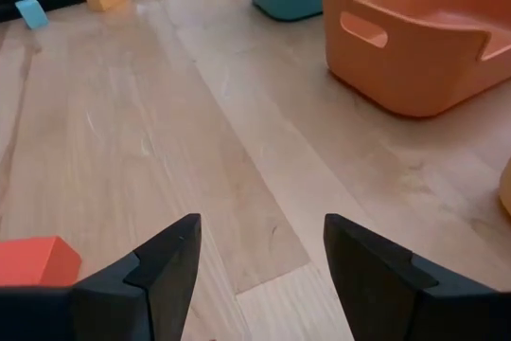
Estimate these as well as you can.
Input: If you had to nudge the block near (x=35, y=260) into the gripper's reach, which direction, left or right, in the camera frame would you nudge it?
Output: right
Input: When the block near (x=35, y=260) is dragged toward the photo's centre, which side of it trails, left or right?
Output: left
Input: Moving the orange bin near (x=419, y=52) away from the photo's centre by pushing: which side is the pusher on, right or left?
Output: left
